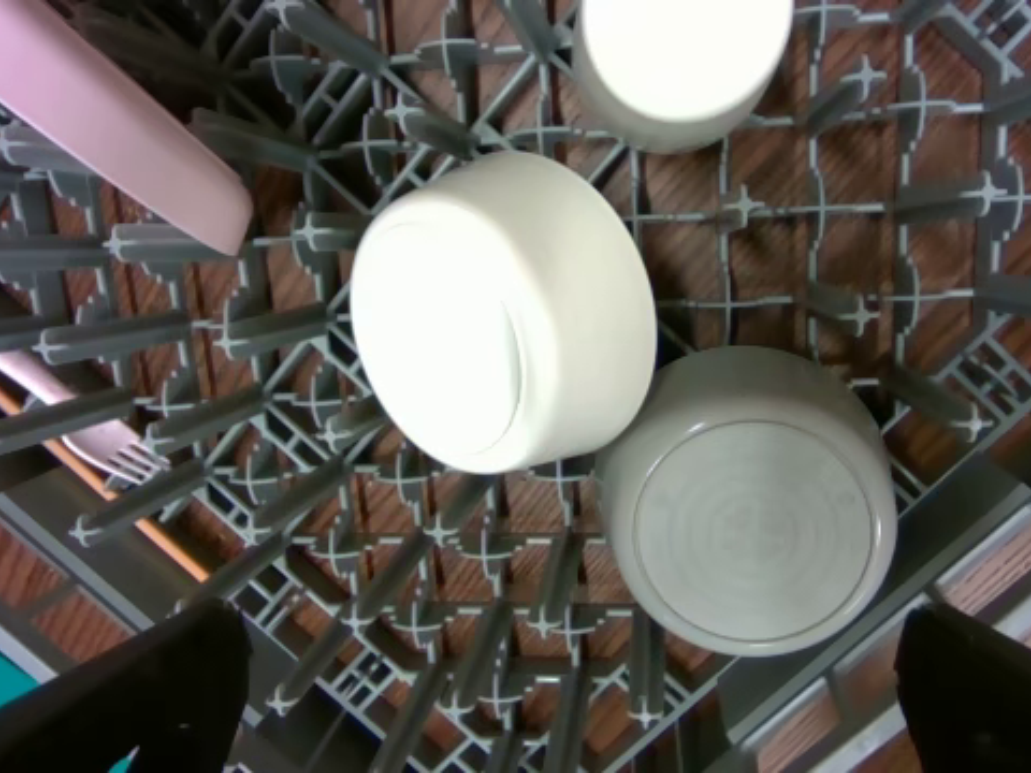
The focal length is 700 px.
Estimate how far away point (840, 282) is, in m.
0.308
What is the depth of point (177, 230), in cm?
26.6
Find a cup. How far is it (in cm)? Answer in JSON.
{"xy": [742, 473], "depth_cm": 23.9}
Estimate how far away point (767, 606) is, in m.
0.248
